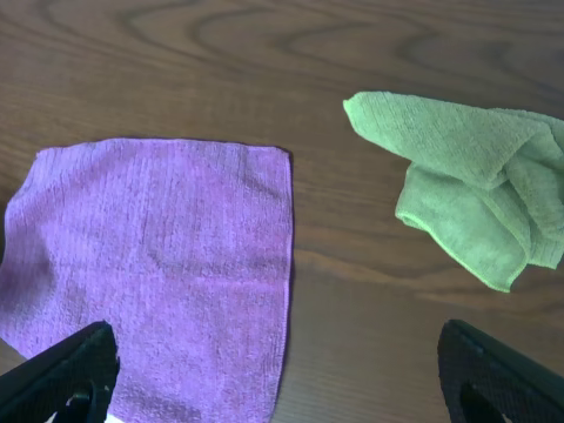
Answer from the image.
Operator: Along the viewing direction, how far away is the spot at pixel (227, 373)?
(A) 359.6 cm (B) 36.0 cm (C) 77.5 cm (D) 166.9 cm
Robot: B
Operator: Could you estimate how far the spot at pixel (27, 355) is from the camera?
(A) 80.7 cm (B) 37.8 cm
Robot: B
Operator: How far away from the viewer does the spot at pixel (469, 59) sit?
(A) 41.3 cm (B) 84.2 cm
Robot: A
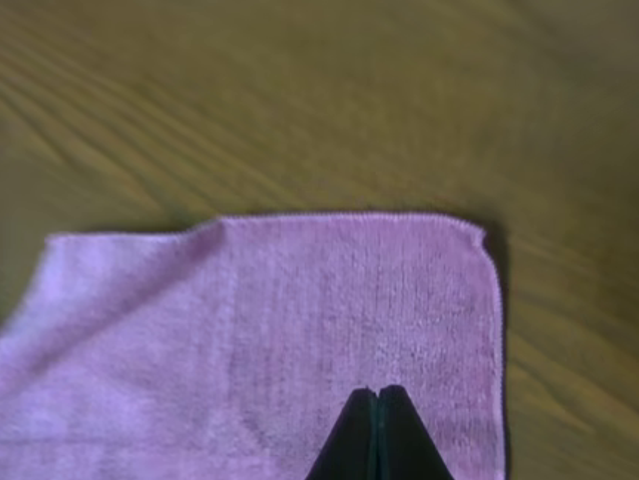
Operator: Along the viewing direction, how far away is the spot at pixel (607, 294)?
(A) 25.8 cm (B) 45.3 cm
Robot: A
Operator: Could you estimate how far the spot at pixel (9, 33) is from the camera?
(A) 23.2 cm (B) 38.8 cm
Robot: B
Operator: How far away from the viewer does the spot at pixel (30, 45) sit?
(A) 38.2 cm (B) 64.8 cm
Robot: A
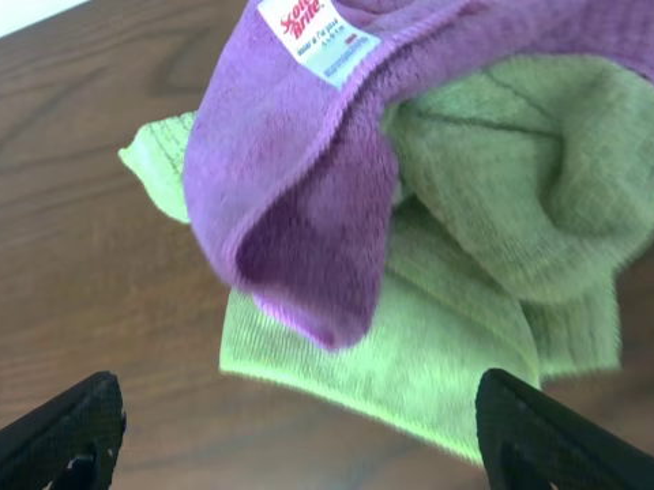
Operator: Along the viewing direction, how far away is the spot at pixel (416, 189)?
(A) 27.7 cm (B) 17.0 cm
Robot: B
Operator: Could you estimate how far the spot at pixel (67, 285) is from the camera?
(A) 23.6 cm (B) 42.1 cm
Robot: A
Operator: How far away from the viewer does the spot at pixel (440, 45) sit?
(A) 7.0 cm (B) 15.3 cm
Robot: B
